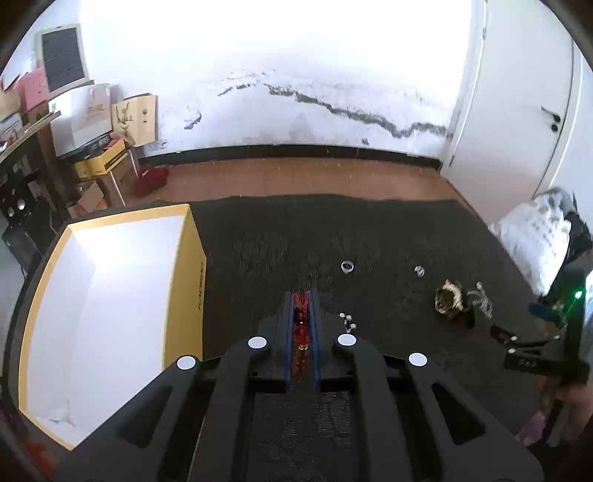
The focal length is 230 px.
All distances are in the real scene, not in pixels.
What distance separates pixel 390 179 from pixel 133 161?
5.661 feet

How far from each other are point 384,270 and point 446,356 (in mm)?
173

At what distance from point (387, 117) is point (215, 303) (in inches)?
64.48

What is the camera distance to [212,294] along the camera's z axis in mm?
295

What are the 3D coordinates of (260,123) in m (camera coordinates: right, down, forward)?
(-0.243, -0.767, 1.346)

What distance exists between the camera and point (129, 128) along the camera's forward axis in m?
1.018

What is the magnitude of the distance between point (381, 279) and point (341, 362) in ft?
0.948

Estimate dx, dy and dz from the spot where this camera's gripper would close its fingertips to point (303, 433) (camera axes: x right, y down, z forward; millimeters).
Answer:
(7, 173, 48)

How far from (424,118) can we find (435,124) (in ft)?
0.438

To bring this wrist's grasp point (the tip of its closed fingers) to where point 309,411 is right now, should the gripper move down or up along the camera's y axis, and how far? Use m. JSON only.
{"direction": "down", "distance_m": 0.154}

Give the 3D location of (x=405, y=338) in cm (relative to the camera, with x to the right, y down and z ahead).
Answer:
(14.7, 13.3, 26.2)

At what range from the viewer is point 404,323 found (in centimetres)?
27.7

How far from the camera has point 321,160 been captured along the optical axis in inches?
60.88

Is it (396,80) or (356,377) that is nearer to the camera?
(356,377)

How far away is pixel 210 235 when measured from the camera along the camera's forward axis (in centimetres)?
37.3

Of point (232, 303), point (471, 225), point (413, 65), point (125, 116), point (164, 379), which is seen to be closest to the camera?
point (164, 379)

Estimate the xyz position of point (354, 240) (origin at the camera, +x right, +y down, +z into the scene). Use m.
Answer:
(0.100, 0.000, 0.387)

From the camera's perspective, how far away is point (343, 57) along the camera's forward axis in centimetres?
105.5

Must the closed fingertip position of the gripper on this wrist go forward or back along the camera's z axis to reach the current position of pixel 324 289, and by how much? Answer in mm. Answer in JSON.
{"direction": "forward", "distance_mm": 184}

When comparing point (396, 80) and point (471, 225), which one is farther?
point (396, 80)

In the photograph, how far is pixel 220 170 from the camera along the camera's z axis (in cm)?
138.9

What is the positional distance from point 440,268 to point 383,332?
18.0 centimetres

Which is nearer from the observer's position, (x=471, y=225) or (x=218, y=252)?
(x=218, y=252)

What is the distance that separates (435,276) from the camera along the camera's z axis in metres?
0.338

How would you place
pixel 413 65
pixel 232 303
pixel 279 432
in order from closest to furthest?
pixel 279 432, pixel 232 303, pixel 413 65

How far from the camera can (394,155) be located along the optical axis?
1576mm

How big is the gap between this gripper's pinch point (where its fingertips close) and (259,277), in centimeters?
20.1
